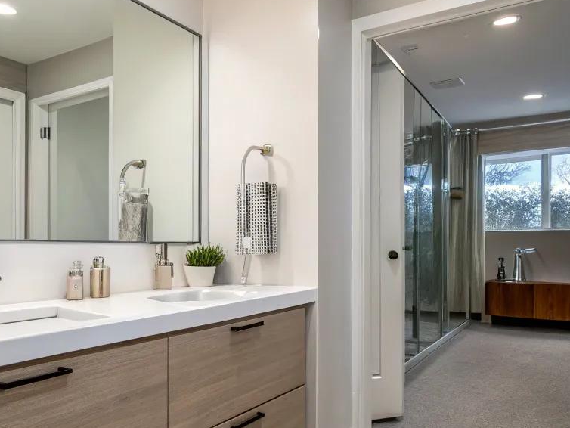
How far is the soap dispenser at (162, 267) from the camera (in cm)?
224.2
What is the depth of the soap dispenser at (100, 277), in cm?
191.6
